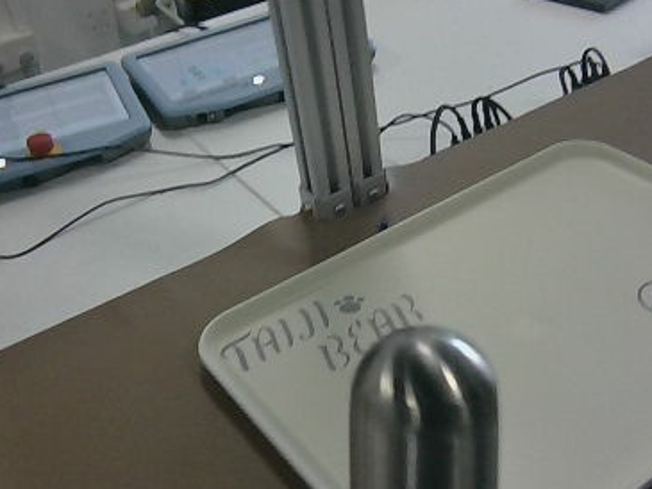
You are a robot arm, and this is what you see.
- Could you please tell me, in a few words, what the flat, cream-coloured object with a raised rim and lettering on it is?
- A serving tray
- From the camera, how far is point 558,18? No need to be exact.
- Roughly 49 inches
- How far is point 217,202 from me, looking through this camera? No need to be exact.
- Roughly 36 inches
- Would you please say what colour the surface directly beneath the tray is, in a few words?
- Brown
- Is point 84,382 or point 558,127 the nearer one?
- Point 84,382
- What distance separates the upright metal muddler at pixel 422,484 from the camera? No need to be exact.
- Roughly 4 inches
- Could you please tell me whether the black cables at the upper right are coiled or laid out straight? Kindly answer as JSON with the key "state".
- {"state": "coiled"}
